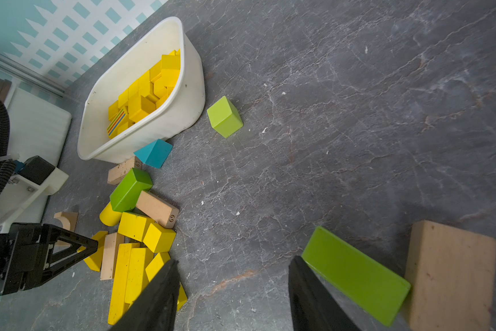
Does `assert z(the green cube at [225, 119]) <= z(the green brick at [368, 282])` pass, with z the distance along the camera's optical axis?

No

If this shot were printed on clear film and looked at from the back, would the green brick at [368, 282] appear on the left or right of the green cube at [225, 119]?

Left

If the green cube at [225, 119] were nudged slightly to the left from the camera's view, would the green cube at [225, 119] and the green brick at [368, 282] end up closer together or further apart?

Further apart

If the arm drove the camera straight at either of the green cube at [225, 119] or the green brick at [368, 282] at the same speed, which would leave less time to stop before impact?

The green brick

